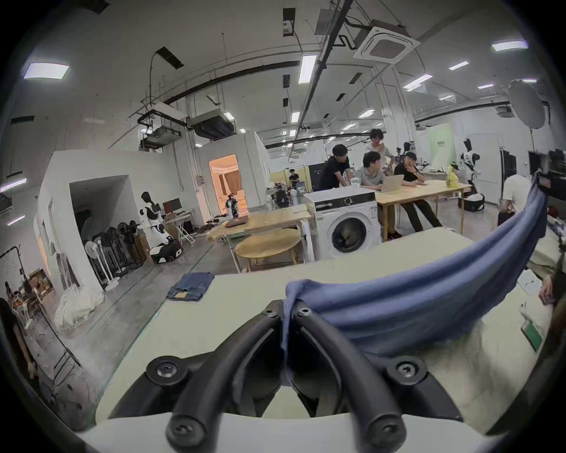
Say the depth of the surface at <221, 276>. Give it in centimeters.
101.1 centimeters
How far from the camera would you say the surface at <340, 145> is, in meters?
2.177 meters
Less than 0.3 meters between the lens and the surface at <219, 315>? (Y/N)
N
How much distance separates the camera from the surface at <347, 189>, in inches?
63.1 inches
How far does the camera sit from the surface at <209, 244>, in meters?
3.652 meters
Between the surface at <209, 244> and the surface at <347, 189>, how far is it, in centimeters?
323.7 centimeters
